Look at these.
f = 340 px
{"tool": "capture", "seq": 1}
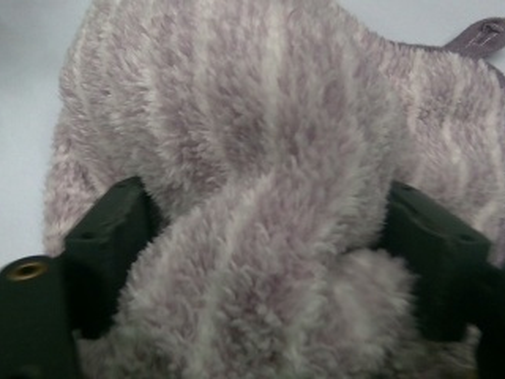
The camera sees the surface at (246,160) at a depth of 8.1 cm.
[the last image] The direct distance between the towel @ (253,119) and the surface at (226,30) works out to 2.2 cm.
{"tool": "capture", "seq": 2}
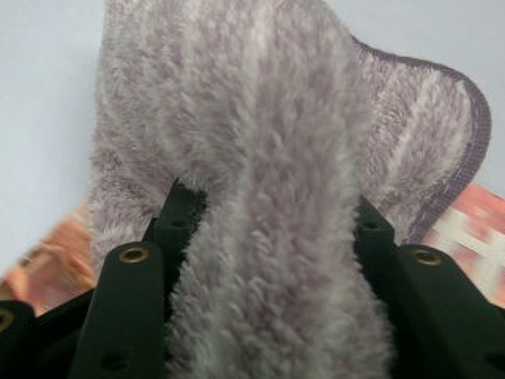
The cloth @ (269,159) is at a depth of 7.1 cm.
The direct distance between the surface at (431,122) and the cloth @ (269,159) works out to 7.3 cm.
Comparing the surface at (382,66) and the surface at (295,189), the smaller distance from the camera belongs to the surface at (295,189).
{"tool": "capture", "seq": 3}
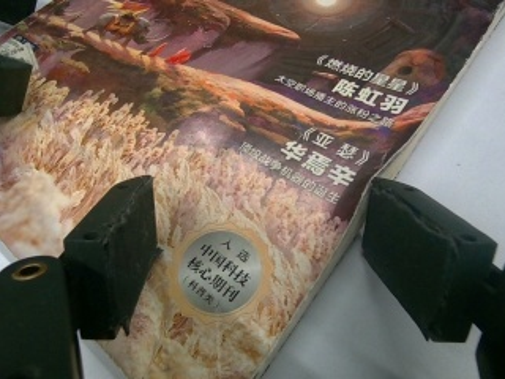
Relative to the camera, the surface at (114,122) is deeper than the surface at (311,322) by 3.1 cm.
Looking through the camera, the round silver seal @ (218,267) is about 10.2 cm away.
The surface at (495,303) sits 6.4 cm from the camera.
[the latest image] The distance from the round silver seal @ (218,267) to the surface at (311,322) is 3.1 cm.
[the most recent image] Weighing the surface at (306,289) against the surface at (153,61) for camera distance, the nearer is the surface at (306,289).
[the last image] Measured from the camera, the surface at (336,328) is 9.6 cm away.
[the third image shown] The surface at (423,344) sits 9.4 cm from the camera.
